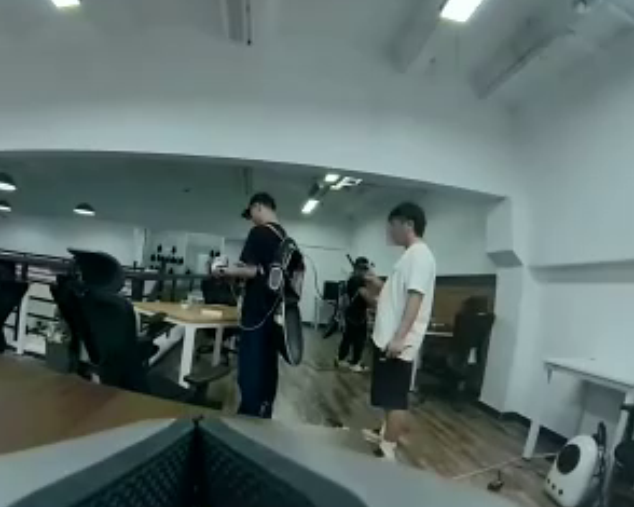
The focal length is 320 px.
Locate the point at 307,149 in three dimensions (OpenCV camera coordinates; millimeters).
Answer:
(-56, -881, 2780)

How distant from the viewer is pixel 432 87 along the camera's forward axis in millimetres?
3037

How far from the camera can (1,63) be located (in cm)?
213.5

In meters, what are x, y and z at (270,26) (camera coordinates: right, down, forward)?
(-0.287, -2.018, 2.592)

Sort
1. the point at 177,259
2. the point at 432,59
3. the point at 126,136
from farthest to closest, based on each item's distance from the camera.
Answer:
1. the point at 177,259
2. the point at 432,59
3. the point at 126,136

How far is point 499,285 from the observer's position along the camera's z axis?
332.0 centimetres

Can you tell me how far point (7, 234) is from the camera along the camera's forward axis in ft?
10.993

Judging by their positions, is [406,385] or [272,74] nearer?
[406,385]

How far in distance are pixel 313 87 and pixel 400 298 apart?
77.75 inches

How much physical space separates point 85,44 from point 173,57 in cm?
100.0

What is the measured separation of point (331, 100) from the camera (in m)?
2.847

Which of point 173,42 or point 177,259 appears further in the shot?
point 177,259

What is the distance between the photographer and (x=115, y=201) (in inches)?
154.63

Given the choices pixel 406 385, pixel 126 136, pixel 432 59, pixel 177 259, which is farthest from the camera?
pixel 177 259

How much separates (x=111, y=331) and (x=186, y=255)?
11.835 ft

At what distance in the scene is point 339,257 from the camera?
531.9 cm

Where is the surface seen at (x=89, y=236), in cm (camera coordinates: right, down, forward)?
(-310.8, -26.1, 375.0)

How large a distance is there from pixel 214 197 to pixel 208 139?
1729 mm

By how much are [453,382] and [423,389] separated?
346 millimetres

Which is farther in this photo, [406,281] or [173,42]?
[173,42]

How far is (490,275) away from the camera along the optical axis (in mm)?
3476

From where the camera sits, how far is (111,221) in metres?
3.828

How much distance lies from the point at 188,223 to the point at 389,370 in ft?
10.700
